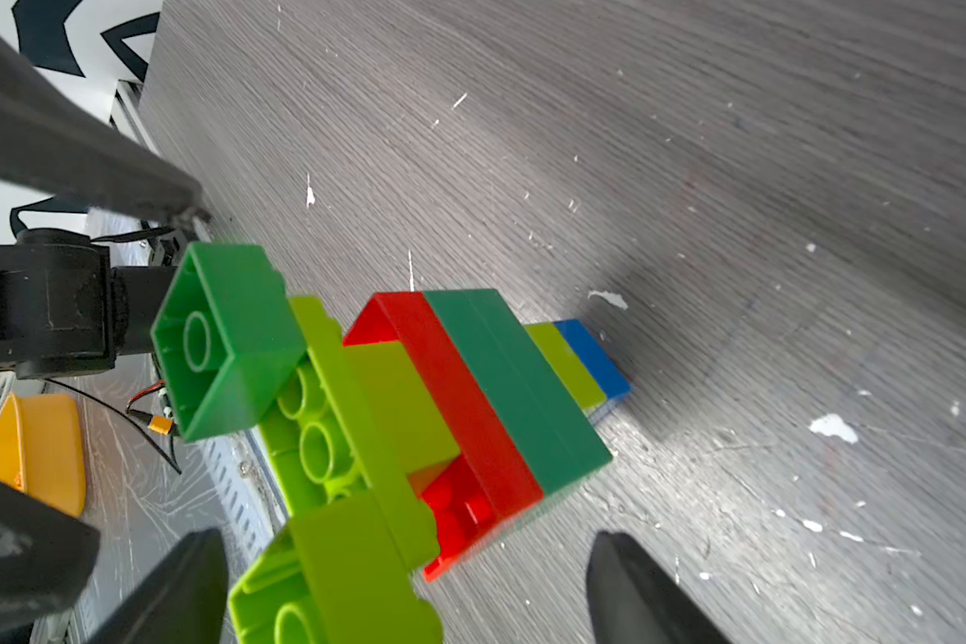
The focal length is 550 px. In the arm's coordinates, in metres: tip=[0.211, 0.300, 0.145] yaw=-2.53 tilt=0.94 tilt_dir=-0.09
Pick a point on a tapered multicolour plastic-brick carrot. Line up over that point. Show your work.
Tapered multicolour plastic-brick carrot: at (493, 394)
Going straight down, the gripper lands at: (701, 432)
Gap right in the image ~ -0.025 m
Gap up in the image ~ 0.018 m
Image right, in the arm's axes = (cos(yaw), sin(yaw)) = (cos(-2.53), sin(-2.53)) = (-0.819, -0.574)
Image up, in the arm's axes = (-sin(yaw), cos(yaw)) = (0.574, -0.819)
Move = gap right * image right + gap up * image up = -0.025 * (-0.819, -0.574) + 0.018 * (0.574, -0.819) = (0.031, 0.000) m
Target = tip + move = (0.211, 0.300) + (0.031, 0.000) = (0.242, 0.300) m
Length of the move = sqrt(0.031**2 + 0.000**2) = 0.031 m
Already lined up (within 0.02 m)? 0.031 >= 0.02, so no
